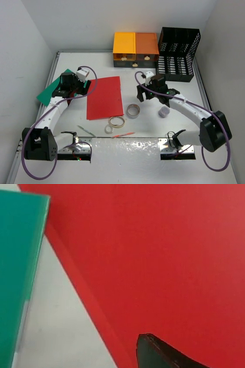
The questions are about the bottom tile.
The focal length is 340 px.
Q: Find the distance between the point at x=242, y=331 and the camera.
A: 26.1 centimeters
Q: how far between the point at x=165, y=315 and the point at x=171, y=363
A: 16.5 centimeters
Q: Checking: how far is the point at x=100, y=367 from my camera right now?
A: 27.3 centimeters
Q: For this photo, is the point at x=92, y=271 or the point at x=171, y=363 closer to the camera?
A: The point at x=171, y=363
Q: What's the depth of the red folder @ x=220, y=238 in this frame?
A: 27.0 centimeters
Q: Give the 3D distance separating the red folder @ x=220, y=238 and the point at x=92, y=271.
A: 9.9 centimeters
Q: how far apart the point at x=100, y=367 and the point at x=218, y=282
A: 11.2 centimeters
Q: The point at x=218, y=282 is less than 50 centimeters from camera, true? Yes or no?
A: Yes
